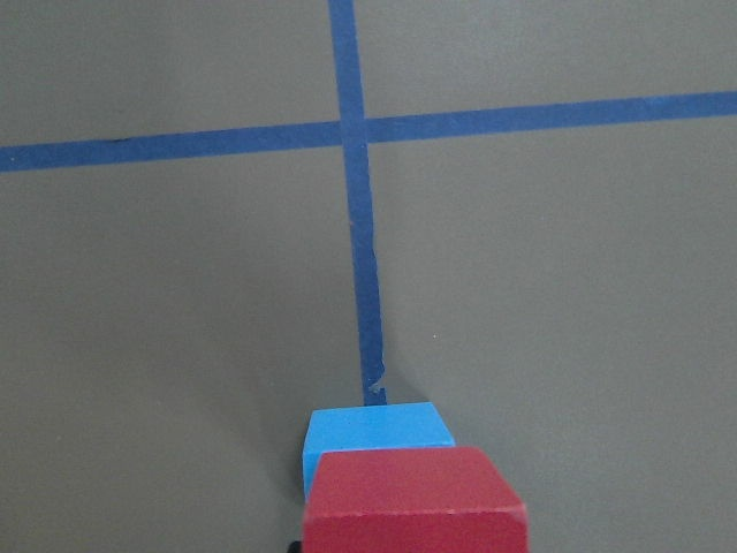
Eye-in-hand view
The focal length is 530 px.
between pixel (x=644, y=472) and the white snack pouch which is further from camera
not in this picture
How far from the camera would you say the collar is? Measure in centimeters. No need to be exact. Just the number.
can't see any collar
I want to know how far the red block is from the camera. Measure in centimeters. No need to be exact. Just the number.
13
